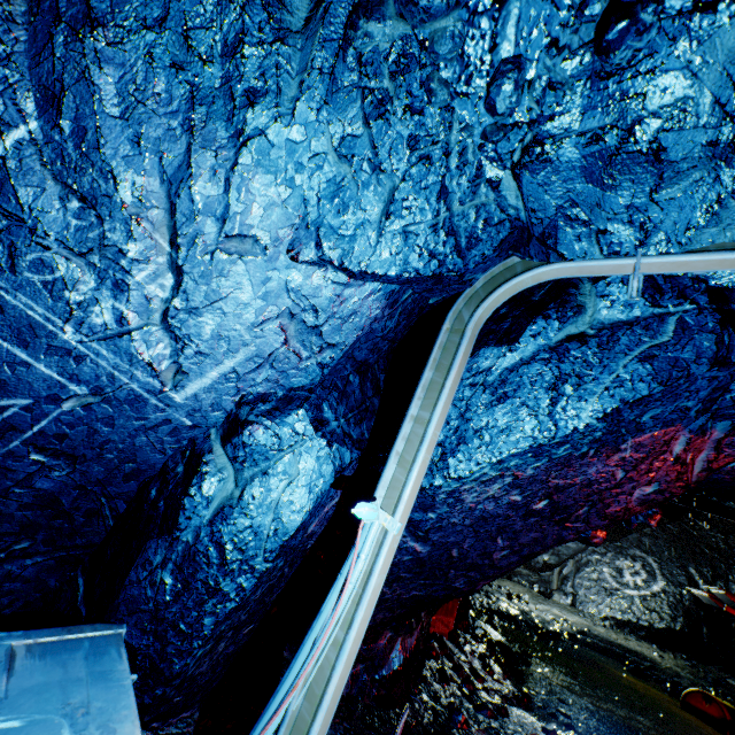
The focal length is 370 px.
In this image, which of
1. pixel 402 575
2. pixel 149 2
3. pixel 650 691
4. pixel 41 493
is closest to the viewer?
pixel 149 2

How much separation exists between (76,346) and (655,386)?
3000mm

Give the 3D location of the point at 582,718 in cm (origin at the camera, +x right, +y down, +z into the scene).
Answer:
(329, 536, 562)

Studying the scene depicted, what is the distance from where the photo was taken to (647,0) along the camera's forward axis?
1245mm

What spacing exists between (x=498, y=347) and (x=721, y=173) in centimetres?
123

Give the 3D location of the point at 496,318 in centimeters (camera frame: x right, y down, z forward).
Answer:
(85, -32, 242)

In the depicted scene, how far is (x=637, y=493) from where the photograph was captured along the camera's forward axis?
269 centimetres

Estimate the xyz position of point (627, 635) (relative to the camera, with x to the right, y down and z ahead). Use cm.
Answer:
(878, 905, 1240)

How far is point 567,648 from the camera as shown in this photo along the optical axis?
945 centimetres

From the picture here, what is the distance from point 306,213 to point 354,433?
1.47m

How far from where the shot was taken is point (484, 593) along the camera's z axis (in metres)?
10.8

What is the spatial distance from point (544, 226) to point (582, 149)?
1.31ft

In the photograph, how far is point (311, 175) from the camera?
5.79ft

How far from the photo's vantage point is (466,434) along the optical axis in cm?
231

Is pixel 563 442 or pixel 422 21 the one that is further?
pixel 563 442

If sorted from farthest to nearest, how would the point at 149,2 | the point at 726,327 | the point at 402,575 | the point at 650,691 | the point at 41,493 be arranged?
the point at 650,691 → the point at 402,575 → the point at 41,493 → the point at 726,327 → the point at 149,2

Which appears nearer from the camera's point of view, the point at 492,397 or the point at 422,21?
the point at 422,21

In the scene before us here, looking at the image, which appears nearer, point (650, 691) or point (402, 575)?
point (402, 575)

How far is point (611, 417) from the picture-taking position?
207cm

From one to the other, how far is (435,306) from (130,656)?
117 inches

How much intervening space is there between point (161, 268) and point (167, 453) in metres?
1.16

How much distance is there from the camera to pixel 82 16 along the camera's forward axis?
49.3 inches

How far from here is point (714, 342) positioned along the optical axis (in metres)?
1.97
